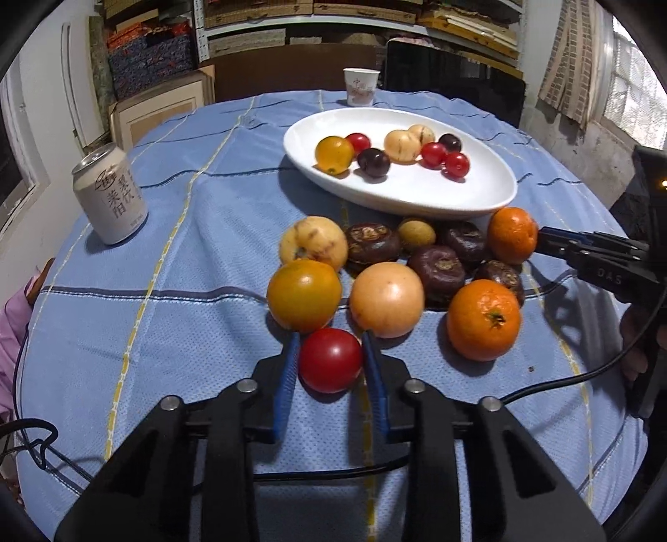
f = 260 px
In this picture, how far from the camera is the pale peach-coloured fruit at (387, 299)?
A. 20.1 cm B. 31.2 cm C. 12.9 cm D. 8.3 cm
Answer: C
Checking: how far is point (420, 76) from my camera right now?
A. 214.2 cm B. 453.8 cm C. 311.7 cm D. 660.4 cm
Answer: A
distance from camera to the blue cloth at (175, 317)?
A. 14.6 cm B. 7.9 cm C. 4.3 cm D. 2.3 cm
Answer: A
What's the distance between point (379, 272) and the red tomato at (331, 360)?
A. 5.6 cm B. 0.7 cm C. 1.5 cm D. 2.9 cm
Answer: A
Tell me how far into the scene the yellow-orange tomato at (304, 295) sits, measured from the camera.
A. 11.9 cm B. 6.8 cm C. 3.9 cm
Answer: A
